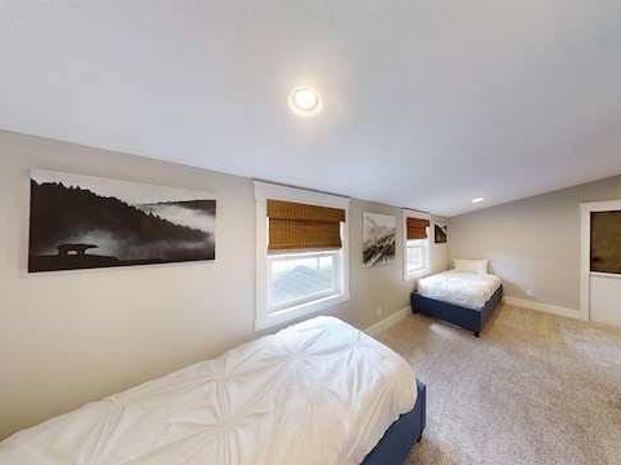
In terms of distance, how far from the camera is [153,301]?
1717 millimetres

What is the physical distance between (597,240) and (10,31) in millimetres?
5881

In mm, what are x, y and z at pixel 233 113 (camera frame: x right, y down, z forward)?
(-357, -629, 1273)

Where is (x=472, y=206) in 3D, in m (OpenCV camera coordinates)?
(3.25, -0.51, 3.79)

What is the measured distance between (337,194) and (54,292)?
220 centimetres

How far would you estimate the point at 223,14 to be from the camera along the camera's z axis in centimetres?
82

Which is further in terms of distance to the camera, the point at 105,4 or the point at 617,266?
the point at 617,266

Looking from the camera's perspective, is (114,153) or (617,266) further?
(617,266)

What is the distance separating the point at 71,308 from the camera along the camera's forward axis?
4.97ft

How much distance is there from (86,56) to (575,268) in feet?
18.9

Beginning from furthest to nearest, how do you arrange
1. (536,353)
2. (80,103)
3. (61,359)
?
(536,353), (61,359), (80,103)

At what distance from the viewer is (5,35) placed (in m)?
0.94

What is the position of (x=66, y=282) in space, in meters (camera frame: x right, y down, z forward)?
(-1.27, 0.27, 1.51)

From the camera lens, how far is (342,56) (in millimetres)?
932

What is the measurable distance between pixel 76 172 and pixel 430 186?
117 inches

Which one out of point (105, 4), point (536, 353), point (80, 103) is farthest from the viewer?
point (536, 353)

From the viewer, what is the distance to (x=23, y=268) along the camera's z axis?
1.43 meters

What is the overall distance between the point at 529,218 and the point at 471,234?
1024 mm

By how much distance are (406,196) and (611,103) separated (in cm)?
191

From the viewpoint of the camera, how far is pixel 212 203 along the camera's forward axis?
1.90 metres

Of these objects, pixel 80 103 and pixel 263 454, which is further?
pixel 80 103

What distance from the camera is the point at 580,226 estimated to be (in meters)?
2.86

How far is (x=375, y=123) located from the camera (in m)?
1.33
